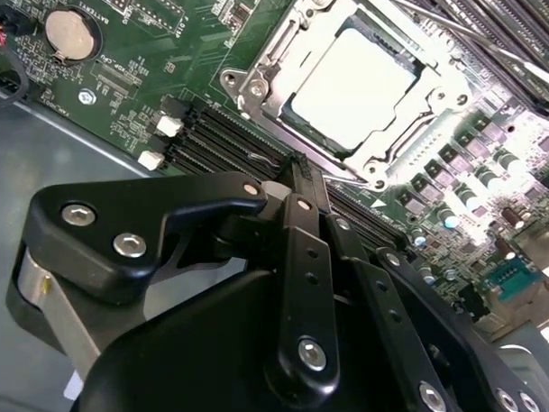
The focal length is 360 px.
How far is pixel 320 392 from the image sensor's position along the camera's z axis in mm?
61

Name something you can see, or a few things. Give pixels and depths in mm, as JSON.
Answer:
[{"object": "thin lever rod", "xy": [452, 25], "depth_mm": 151}, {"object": "cpu", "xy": [352, 88], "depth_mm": 159}, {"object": "square metal socket", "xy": [256, 81], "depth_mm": 161}]

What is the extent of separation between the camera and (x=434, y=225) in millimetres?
208

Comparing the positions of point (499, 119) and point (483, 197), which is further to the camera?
point (483, 197)

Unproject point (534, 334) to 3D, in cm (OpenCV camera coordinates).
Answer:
(14.7, 7.3, 20.1)

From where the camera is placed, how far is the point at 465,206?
0.191m

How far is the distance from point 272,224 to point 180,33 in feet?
0.330

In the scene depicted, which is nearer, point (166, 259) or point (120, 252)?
point (120, 252)

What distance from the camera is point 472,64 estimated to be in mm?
160

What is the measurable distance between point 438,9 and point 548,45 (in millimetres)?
53

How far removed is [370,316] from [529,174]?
0.531 ft

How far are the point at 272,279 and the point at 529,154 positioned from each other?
0.556ft

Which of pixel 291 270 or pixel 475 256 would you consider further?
pixel 475 256

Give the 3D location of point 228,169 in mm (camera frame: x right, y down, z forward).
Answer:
(-24, -19, 188)

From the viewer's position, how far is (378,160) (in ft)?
0.595

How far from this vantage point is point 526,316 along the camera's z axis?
0.207 metres

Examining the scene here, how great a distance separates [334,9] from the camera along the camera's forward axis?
0.472 ft

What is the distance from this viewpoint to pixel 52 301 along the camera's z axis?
7.4 cm
